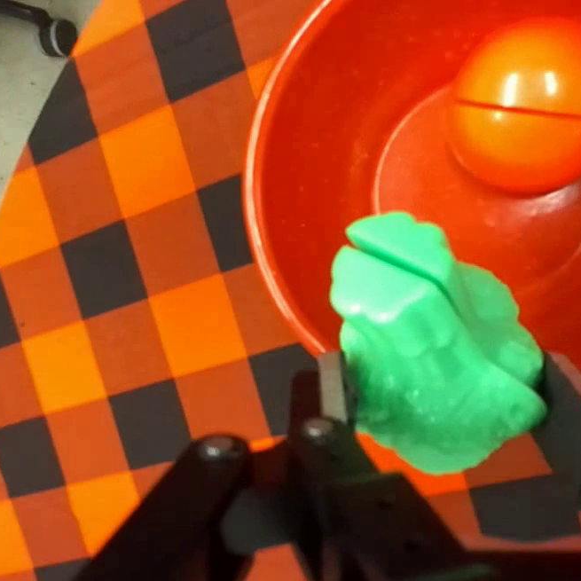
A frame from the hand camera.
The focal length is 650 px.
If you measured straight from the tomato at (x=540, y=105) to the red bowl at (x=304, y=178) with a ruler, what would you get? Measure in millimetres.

88 millimetres

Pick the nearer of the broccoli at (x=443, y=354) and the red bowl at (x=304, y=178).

the broccoli

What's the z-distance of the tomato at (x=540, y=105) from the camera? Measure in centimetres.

21.0 centimetres

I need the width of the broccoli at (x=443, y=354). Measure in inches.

1.7 inches

